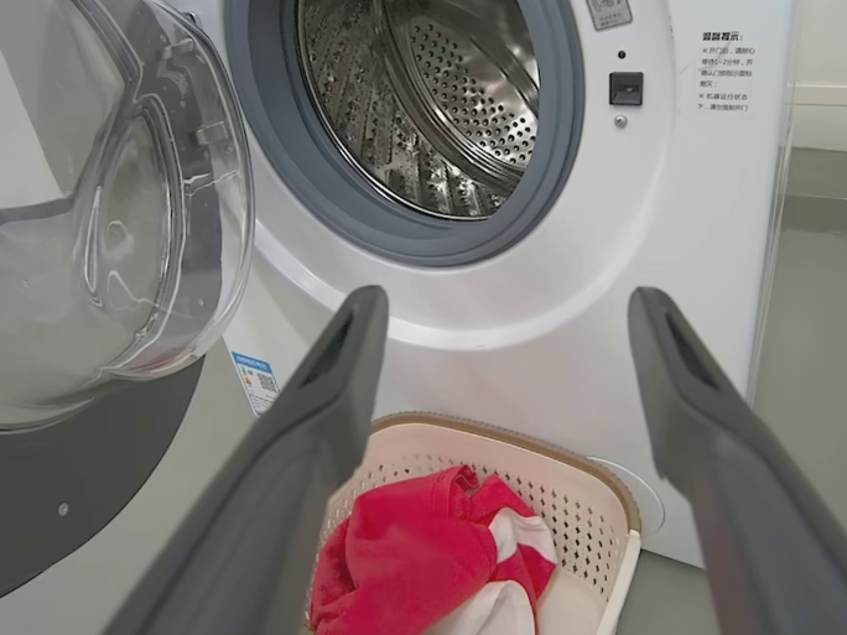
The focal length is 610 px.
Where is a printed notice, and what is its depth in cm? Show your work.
Position in the image: (722, 81)
Opposite edges: (721, 112), (728, 31)
Apparent size = √((728 − 721)² + (112 − 31)²) = 81 px
Real size ≈ 4.8 cm
Distance = focal length × real size ÷ apparent size = 610 × 4.8 ÷ 81 = 36.1 cm
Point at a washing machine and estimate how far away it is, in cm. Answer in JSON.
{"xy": [425, 90], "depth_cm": 93.7}
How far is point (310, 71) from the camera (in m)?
0.66
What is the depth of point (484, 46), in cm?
86.0
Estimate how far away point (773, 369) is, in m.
0.86
